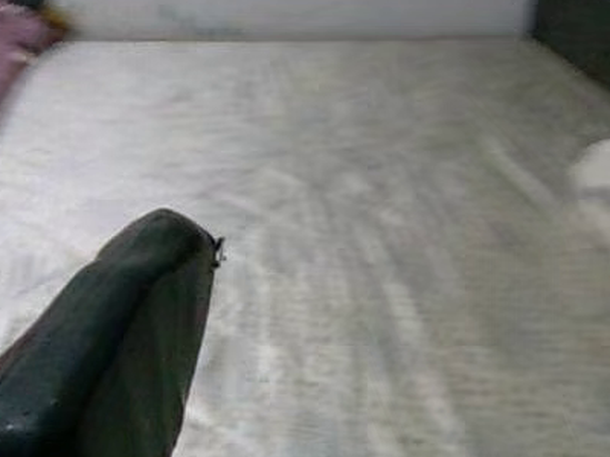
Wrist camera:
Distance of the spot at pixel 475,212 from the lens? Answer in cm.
83.8 centimetres

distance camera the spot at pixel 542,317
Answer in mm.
665 millimetres

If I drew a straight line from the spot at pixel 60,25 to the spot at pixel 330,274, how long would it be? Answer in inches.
37.2 inches

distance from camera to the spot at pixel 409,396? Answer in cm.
57.4 centimetres

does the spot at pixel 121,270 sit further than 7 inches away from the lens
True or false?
False

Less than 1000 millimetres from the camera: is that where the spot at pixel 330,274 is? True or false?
True

